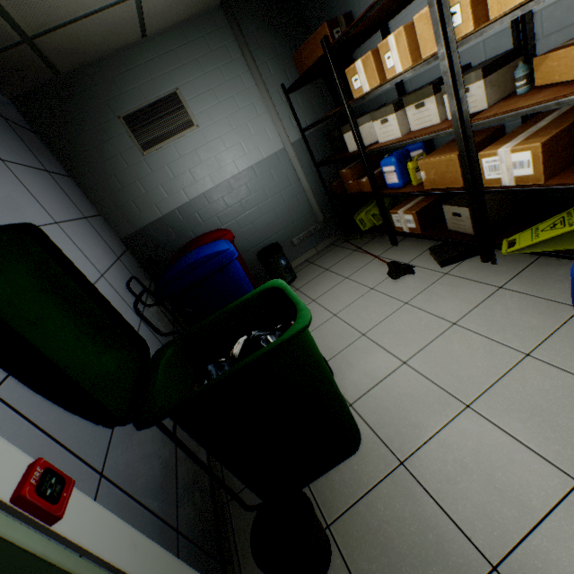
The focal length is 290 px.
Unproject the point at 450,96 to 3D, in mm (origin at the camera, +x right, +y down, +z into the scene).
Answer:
(1147, -1336, 2012)

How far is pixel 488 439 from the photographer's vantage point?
1.46 meters

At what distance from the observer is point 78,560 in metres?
0.84

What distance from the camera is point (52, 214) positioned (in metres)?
2.18

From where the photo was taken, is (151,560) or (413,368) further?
(413,368)

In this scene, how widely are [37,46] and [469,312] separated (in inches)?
168

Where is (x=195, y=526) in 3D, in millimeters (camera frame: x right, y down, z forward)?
(-464, 1210, 1447)

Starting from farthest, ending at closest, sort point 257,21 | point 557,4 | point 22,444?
point 257,21
point 557,4
point 22,444

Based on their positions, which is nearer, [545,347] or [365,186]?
[545,347]

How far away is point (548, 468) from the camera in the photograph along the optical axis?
1.27m

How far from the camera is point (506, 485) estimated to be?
129 cm

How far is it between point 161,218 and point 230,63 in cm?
211

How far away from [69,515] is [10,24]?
10.8ft

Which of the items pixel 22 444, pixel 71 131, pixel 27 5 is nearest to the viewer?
pixel 22 444

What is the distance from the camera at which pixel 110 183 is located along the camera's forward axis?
3463 millimetres

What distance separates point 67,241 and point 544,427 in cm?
315

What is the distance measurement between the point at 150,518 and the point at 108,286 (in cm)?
173

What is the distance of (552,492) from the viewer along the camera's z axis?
47.3 inches

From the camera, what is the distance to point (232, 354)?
172 cm

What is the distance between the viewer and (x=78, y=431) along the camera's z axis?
1134mm

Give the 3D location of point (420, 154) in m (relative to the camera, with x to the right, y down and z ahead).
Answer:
(1.31, -1.30, 2.82)

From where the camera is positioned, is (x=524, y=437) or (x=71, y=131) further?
(x=71, y=131)

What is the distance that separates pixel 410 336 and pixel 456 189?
1299 millimetres
